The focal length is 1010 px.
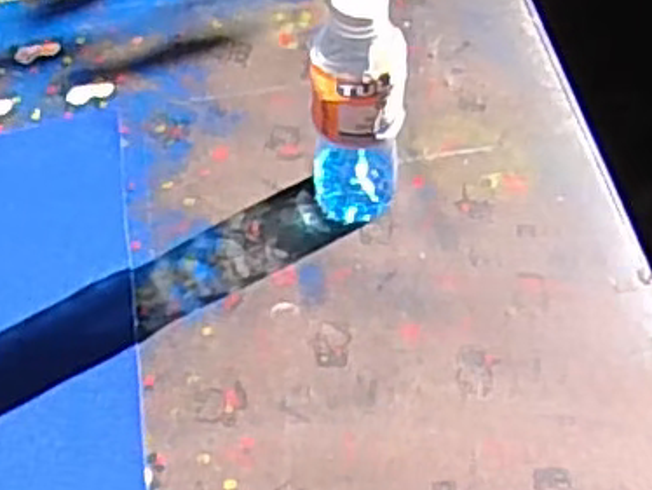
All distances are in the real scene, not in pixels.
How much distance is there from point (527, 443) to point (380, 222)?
0.589 feet

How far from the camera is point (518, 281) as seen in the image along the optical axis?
67.2cm

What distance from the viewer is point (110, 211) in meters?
0.709

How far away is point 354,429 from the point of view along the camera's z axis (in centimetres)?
61.6

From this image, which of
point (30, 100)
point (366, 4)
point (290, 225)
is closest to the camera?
point (366, 4)

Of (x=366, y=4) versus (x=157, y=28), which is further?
(x=157, y=28)

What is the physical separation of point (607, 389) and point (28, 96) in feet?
1.557

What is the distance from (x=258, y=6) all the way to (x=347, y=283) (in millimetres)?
274

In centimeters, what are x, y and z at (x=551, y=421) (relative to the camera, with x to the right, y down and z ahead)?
(13.8, 10.7, 62.3)

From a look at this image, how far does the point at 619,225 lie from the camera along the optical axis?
2.332 ft

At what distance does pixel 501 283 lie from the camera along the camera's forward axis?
2.201 feet

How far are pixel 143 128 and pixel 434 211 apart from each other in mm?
226

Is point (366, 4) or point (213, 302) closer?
point (366, 4)

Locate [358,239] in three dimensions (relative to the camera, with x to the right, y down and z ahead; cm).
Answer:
(2.2, -0.4, 69.2)

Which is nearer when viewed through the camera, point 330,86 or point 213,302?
point 330,86

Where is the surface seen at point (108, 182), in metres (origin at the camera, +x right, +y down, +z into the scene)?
(-0.156, -0.045, 0.724)

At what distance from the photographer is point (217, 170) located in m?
0.727

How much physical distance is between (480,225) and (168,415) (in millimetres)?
246

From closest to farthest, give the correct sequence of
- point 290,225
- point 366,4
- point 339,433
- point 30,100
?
point 366,4 < point 339,433 < point 290,225 < point 30,100

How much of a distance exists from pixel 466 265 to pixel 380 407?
11.7 centimetres

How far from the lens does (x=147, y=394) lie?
0.633 m

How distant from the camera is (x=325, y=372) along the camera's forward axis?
0.639 metres

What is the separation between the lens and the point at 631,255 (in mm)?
699
